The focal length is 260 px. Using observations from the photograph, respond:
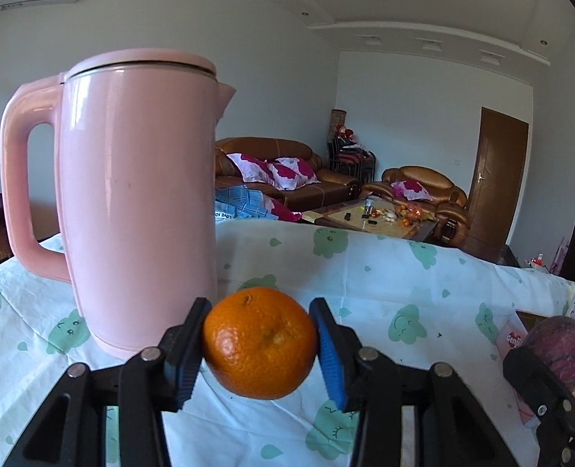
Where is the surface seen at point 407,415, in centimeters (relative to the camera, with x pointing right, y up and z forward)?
(9.4, -13.2, 14.2)

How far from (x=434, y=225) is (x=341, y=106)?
3178mm

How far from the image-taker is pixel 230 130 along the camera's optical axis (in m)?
2.75

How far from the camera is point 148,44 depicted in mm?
1640

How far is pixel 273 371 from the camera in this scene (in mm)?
80

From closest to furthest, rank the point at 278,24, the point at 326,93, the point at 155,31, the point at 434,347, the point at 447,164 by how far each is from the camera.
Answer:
1. the point at 434,347
2. the point at 155,31
3. the point at 278,24
4. the point at 447,164
5. the point at 326,93

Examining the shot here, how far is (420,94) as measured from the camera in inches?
135.26

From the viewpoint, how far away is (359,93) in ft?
13.22

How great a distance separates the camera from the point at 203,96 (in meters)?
0.15

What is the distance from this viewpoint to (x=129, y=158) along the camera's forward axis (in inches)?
4.93

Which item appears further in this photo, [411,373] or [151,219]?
[151,219]

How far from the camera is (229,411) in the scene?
14.8 centimetres

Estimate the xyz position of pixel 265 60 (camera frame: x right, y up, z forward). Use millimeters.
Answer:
(-217, 2214, 2785)

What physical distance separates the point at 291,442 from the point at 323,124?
178.20 inches

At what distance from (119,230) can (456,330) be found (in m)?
0.36

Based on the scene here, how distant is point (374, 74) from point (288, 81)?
174.8 centimetres

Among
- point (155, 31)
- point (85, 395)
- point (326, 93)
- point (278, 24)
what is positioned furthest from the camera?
point (326, 93)

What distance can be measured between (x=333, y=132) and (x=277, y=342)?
4.56 m

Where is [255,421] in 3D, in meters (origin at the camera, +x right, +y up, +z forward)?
(-0.019, -0.128, 0.144)

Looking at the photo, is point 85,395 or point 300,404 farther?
point 300,404

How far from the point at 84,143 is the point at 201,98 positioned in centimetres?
8.0

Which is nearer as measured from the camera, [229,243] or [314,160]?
[229,243]

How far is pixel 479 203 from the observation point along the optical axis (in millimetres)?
3335
